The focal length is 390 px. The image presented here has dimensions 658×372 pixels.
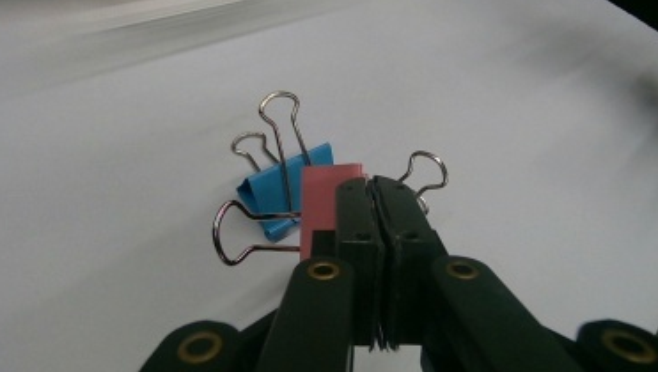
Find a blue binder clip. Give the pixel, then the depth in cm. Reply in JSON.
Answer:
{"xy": [272, 192], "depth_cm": 16.0}

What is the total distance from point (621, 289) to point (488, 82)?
0.499 feet

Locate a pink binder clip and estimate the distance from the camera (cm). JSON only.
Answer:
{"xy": [321, 202], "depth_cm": 10.3}

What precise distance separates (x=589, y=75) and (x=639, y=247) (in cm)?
16.1

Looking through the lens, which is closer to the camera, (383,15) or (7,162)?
(7,162)

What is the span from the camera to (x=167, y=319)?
138 millimetres

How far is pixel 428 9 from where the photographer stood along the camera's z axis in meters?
0.31

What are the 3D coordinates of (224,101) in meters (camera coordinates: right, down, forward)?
(-0.055, -0.044, 0.200)

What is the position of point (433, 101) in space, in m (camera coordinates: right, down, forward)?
(0.066, -0.053, 0.244)

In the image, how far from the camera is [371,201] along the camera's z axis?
0.10 meters

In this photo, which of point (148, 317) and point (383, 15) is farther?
point (383, 15)

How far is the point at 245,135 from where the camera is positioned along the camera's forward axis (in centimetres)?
19.0

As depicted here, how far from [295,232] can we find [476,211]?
0.10 m

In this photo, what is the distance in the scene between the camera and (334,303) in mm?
62

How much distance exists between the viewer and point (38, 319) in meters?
0.13

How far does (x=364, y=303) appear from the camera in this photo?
0.08 m

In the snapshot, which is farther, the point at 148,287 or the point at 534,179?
the point at 534,179

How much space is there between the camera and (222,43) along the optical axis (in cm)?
22.4

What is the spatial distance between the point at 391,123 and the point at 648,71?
27.9 cm
